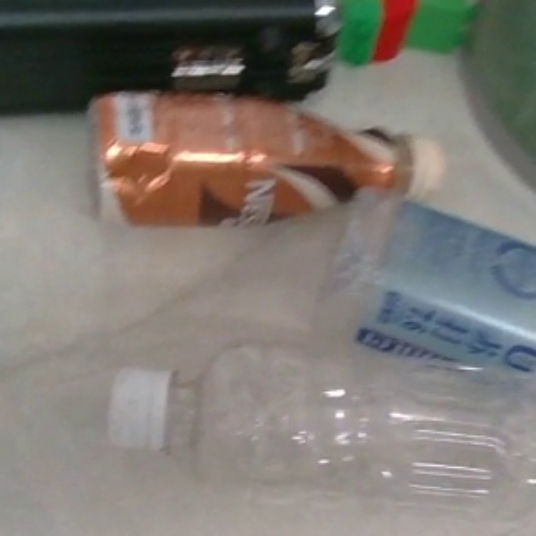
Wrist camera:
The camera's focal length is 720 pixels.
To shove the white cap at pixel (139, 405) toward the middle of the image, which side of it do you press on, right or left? left
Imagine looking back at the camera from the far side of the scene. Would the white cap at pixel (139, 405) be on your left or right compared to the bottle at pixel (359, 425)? right
